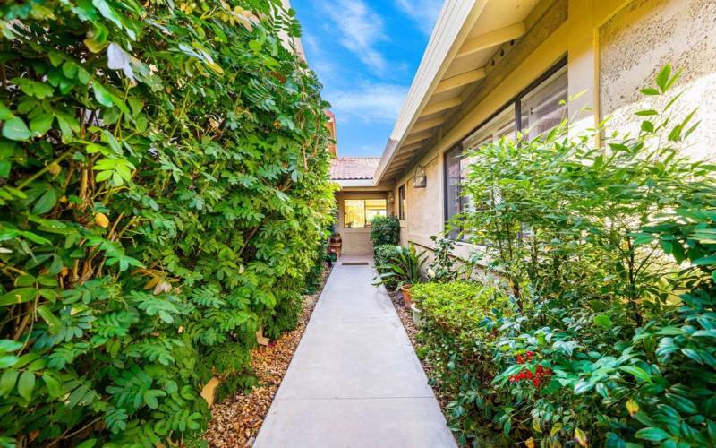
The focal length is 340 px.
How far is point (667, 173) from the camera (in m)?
1.584
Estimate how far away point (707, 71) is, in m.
1.890
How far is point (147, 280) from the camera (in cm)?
206.9
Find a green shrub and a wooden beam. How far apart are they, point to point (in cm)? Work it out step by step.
Green shrub: at (456, 303), depth: about 327.4 cm
Wooden beam: at (492, 38), depth: about 313.6 cm
Difference across the image: about 248.7 cm
Depth difference = 327.4 - 313.6 = 13.8 cm
Distance = sqrt(difference across the image^2 + depth difference^2) = sqrt(248.7^2 + 13.8^2) = 249.1 cm
